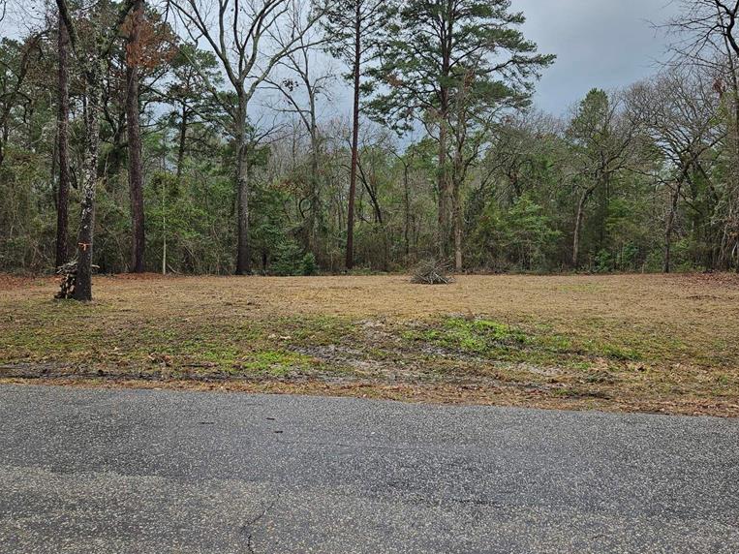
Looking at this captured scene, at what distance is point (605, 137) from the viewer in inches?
943

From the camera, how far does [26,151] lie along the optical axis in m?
17.8

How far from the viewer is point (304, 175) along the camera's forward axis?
24.8 m

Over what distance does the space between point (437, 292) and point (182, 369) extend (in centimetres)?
856

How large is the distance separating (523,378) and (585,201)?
23.7m

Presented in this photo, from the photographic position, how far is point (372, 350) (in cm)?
558

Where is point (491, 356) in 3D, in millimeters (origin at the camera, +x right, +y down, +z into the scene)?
(1349, 872, 5356)

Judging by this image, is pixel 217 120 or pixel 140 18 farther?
pixel 217 120

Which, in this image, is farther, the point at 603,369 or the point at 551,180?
the point at 551,180

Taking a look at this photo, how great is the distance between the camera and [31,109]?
21865 millimetres

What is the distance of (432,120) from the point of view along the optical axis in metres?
22.4

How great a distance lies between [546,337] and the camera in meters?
6.02

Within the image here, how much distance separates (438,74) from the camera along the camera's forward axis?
22094mm

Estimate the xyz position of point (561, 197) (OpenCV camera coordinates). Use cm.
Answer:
(1046, -436, 2603)

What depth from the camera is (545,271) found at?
80.5 ft

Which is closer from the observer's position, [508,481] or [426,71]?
[508,481]

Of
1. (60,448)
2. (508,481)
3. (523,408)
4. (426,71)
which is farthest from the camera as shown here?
(426,71)

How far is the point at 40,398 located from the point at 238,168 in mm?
17393

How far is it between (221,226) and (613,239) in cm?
1966

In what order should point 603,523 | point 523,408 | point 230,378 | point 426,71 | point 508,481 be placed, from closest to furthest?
point 603,523, point 508,481, point 523,408, point 230,378, point 426,71

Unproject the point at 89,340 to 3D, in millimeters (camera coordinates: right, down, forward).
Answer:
(-3185, 717, 5895)

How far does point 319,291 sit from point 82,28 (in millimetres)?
7908

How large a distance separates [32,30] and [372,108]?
42.5 ft
